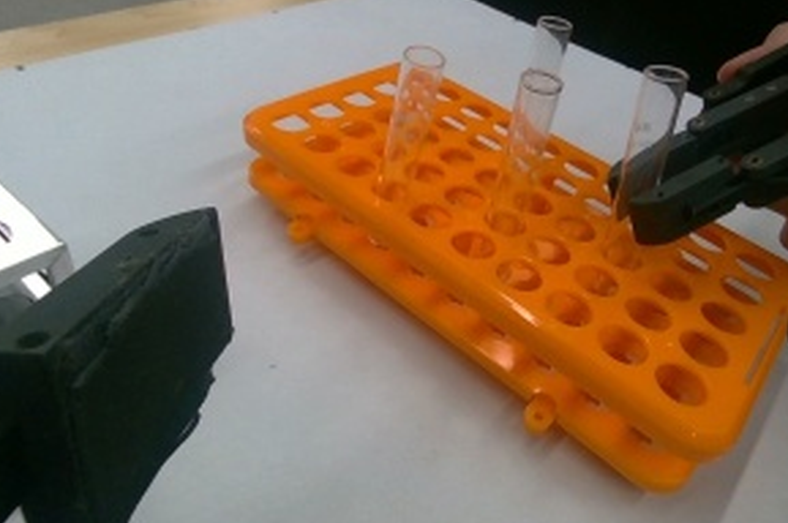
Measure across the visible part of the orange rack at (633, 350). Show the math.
Actual size ≈ 23.8 cm
Opposite edges: (247, 120), (754, 397)
Size in the image = √((754 - 247)² + (397 - 120)²) = 578 px
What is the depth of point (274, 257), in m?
0.280
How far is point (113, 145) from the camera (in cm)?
32.5
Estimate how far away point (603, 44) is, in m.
1.179
